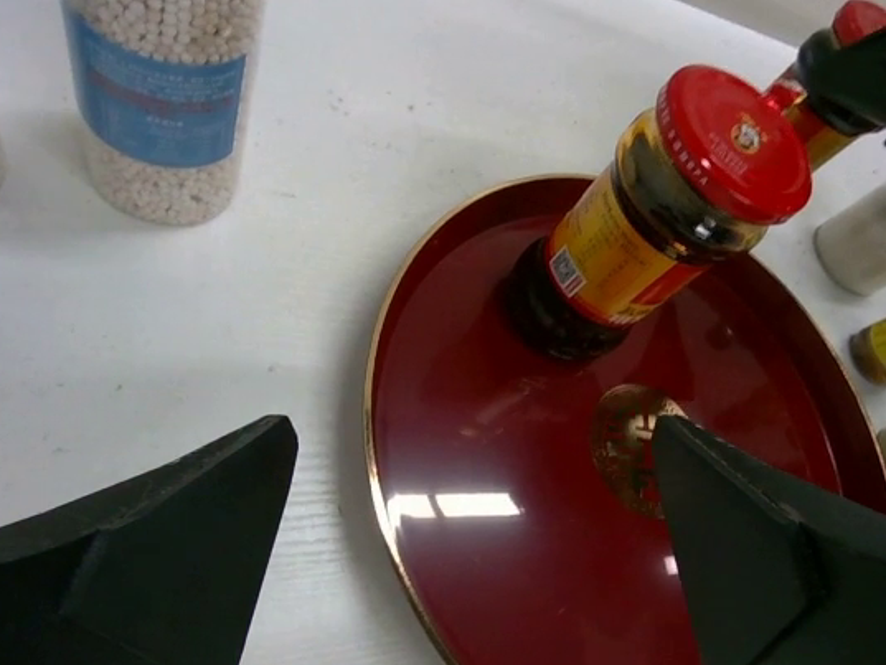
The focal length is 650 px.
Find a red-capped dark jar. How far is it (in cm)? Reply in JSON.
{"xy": [710, 169], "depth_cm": 20.8}
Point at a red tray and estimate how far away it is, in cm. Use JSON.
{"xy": [523, 527], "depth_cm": 27.7}
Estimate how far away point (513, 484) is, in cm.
28.3
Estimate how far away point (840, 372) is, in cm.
38.4
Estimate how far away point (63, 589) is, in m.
0.073
